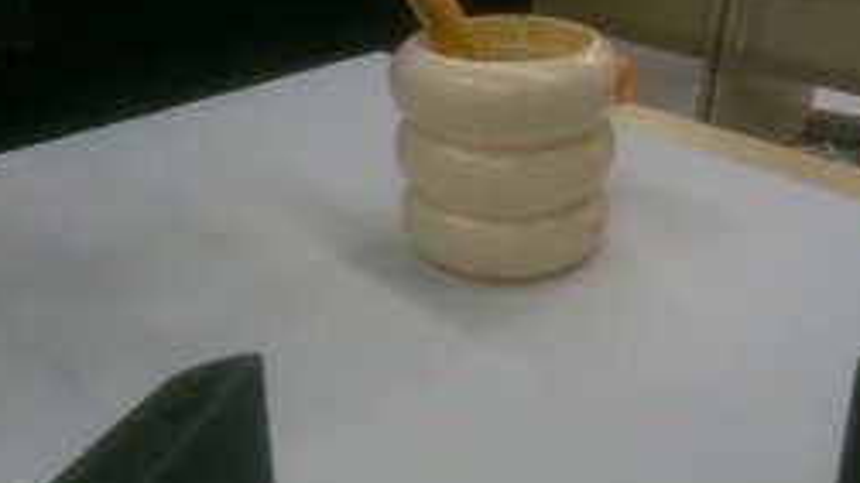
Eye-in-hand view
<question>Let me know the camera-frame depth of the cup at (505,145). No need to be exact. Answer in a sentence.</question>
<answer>The camera is separated from the cup at (505,145) by 31 centimeters.</answer>
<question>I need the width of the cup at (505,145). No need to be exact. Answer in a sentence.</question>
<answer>Measured across, the cup at (505,145) comes to 10 centimeters.</answer>
